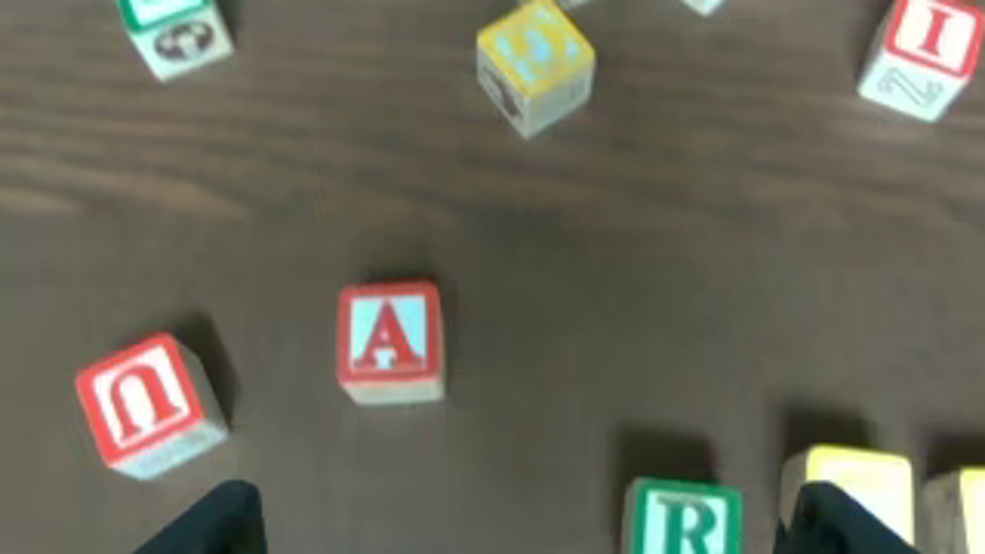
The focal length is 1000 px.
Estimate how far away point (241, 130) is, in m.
0.357
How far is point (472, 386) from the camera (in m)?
0.322
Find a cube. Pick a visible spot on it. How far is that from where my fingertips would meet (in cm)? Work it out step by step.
Where the fingertips would meet: pixel (505, 540), depth ≈ 9.5 cm
Cube: pixel (389, 340), depth ≈ 29.6 cm
Forward = object depth − fingertip depth = 29.6 − 9.5 = 20.1 cm
Right of the fingertips ≈ -3.6 cm
Down from the fingertips ≈ 1.2 cm
Distance = √(forward² + right² + down²) = √(20.1² + (-3.6)² + 1.2²) = 20.5 cm
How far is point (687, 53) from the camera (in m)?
0.371
